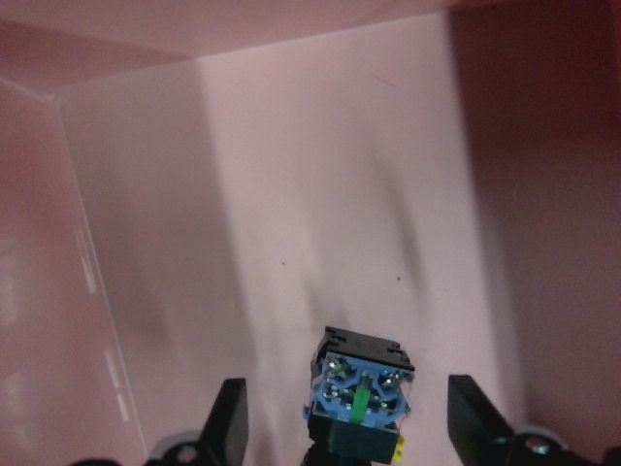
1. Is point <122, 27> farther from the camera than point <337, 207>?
no
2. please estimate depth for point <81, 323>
17.6 centimetres
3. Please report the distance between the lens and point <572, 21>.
17.2 centimetres
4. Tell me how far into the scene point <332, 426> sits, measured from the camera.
16.3 centimetres
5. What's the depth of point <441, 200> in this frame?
18.1 centimetres
